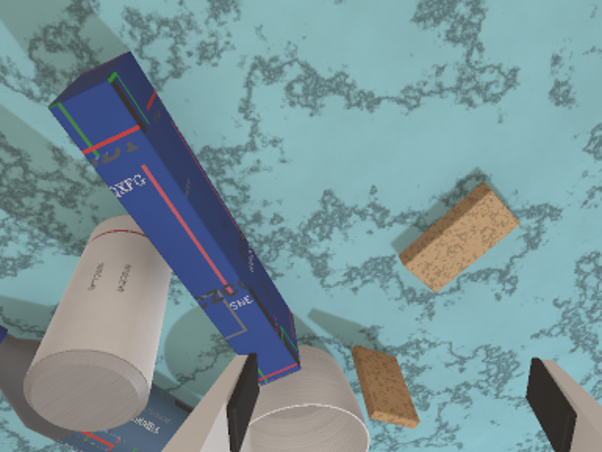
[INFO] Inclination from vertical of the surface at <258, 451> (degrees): 8
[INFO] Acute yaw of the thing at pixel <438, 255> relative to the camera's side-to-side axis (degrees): 46
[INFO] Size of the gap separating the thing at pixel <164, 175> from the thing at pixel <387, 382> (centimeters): 7
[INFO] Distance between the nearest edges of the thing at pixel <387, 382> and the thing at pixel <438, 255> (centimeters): 8
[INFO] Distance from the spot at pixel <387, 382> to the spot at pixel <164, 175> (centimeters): 24
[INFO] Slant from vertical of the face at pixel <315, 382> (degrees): 5
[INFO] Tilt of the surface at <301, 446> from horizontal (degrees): 81
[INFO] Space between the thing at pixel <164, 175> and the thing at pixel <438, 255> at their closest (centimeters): 9
